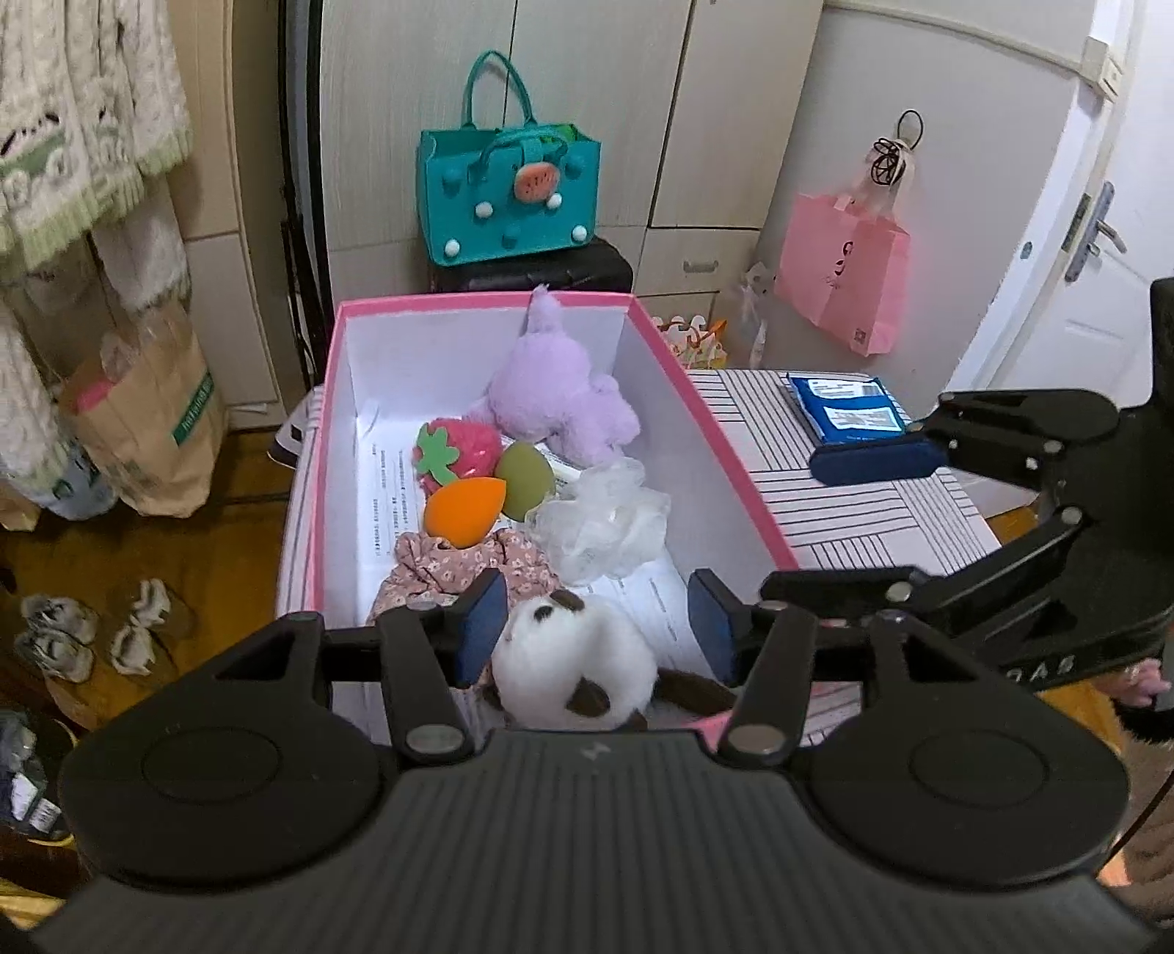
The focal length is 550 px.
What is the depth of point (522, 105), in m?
0.838
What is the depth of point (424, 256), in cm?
97.9
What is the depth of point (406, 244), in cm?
94.4
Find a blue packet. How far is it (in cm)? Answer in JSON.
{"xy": [841, 409], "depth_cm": 48.2}
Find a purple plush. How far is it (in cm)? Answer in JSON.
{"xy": [548, 395], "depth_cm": 34.2}
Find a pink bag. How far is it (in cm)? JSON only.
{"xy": [845, 253], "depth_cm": 96.1}
